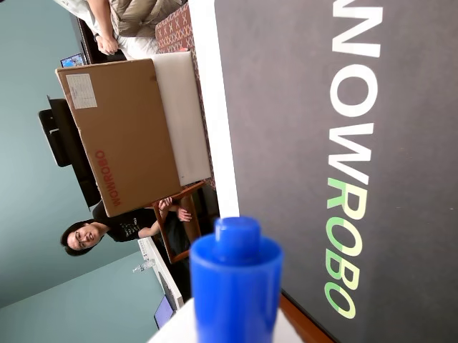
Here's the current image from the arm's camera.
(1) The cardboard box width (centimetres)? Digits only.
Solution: 22.0
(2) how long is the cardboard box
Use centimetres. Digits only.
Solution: 39.1
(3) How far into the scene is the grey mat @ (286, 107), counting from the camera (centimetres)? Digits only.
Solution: 25.6
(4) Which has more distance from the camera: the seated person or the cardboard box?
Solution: seated person
